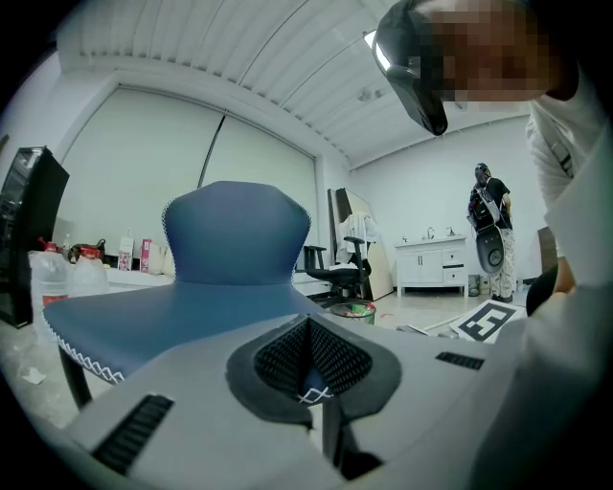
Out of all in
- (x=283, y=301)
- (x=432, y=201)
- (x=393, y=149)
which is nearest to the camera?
(x=283, y=301)

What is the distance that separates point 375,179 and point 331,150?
3.687 ft

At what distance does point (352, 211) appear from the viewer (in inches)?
87.13

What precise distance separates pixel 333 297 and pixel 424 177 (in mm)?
2635

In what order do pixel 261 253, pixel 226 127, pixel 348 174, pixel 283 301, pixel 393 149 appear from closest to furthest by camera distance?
pixel 283 301 < pixel 261 253 < pixel 226 127 < pixel 393 149 < pixel 348 174

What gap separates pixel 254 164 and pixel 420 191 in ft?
9.220

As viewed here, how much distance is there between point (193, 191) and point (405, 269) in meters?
2.488

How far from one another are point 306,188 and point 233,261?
7.498 feet

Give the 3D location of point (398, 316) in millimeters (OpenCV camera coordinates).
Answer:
(876, 686, 1153)

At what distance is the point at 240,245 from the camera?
401mm

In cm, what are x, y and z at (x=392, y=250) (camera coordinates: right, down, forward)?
(161.1, 11.2, 249.0)

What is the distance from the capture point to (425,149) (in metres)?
2.004

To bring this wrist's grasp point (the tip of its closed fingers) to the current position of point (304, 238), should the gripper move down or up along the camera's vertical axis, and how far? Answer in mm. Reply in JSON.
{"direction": "up", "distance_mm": 71}

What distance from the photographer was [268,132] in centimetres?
196.7

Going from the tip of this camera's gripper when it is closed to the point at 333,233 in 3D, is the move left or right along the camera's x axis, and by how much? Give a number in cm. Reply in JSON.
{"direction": "right", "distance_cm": 43.0}

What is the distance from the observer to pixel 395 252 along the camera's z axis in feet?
8.002

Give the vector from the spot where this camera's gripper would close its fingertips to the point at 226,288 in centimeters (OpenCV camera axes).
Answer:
(-22.8, 6.9, 24.9)

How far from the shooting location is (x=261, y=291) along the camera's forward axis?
1.203 feet

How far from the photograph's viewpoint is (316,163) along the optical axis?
8.602 ft

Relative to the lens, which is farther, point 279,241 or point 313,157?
point 313,157

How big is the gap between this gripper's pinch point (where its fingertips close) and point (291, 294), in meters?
0.275

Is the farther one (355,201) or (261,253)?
(355,201)

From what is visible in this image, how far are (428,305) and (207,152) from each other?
3134mm

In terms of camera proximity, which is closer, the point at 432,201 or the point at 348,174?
the point at 432,201

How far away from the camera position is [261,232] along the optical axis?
0.427 meters

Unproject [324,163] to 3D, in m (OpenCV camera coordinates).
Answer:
(0.333, -1.547, 2.523)

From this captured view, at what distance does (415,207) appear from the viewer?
2200 mm
